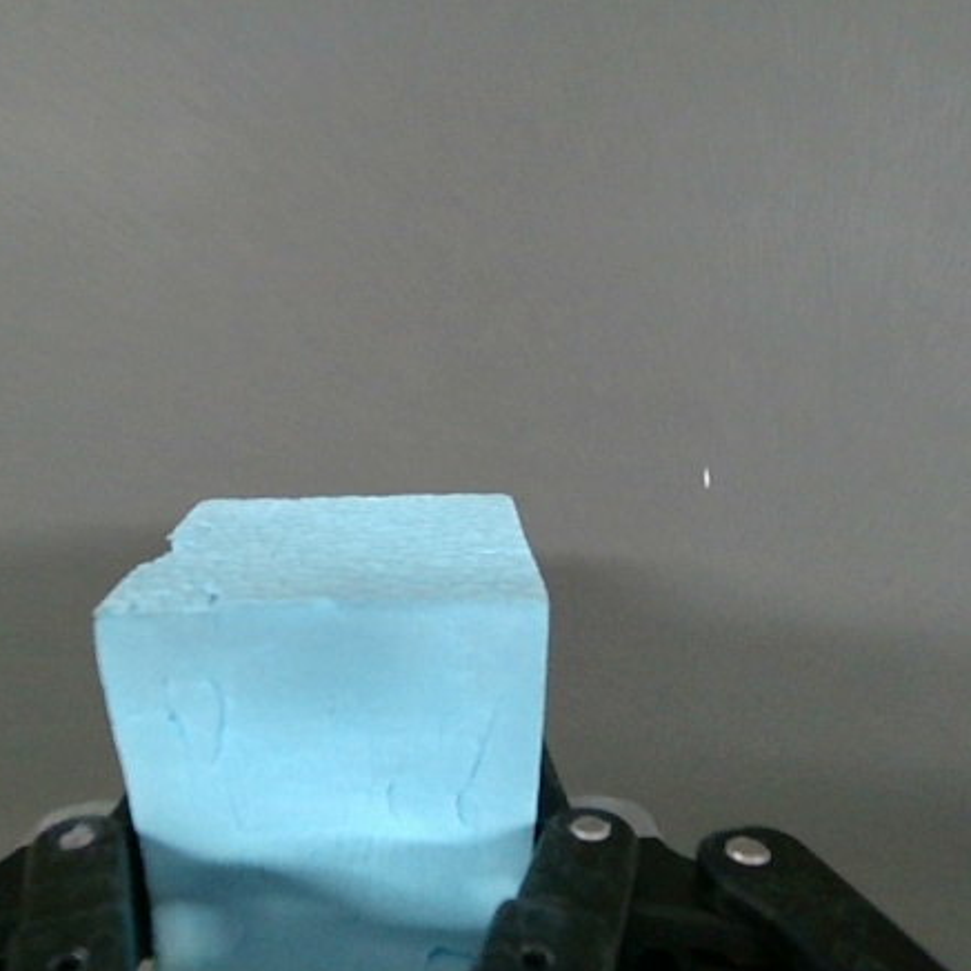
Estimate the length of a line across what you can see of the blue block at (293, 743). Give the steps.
Actual size ≈ 5.3 cm
Edges: (116, 743), (541, 743)
Size in pixels = 541 − 116 = 425 px
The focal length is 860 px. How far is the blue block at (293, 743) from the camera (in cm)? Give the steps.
Depth = focal length × actual size / size in pixels = 860 × 5.3 / 425 = 10.7 cm
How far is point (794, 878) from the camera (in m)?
0.103
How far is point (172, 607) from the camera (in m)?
0.102
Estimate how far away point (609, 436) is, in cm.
22.8
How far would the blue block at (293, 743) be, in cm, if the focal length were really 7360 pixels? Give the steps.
Depth = focal length × actual size / size in pixels = 7360 × 5.3 / 425 = 91.8 cm
